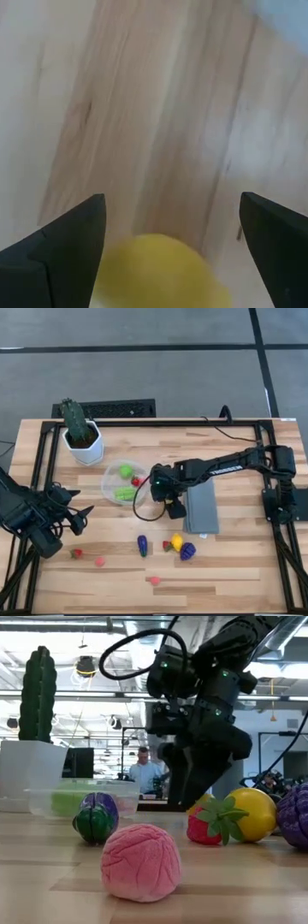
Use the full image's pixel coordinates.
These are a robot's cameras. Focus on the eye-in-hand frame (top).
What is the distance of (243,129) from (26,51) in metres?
0.111

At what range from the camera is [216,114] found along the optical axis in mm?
133

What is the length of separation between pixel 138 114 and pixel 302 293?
94mm

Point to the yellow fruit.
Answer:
[155, 269]

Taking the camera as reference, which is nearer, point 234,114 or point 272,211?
point 272,211

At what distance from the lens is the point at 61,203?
0.131 metres

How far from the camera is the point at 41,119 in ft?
0.434

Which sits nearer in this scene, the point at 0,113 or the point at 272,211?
the point at 272,211

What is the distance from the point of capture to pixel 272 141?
13.3 cm

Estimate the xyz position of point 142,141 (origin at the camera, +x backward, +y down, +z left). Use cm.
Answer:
(-13.2, -0.6, 0.6)

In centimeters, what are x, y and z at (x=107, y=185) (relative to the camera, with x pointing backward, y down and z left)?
(-13.2, 1.5, 2.2)

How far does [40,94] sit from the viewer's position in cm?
13.3

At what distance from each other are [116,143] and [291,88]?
0.287ft

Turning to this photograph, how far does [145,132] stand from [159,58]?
1.43 inches

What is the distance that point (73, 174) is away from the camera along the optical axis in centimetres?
13.2

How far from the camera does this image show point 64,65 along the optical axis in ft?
0.437

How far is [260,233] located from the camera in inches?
3.55
